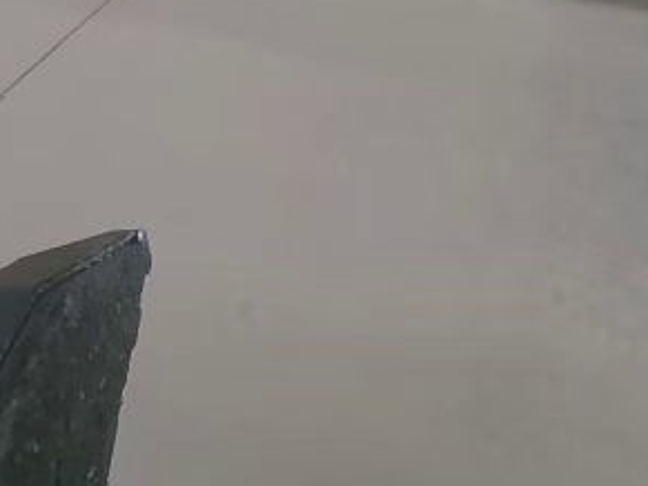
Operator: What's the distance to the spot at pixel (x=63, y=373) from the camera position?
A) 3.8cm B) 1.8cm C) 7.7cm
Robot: C)
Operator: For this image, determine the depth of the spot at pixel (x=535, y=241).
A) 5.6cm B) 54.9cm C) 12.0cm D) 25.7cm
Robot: D)
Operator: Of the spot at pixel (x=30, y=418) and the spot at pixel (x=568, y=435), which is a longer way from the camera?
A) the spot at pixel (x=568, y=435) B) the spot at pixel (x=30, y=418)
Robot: A)
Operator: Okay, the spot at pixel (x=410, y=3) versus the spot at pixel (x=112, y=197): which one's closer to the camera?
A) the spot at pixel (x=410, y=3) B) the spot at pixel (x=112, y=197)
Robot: B)
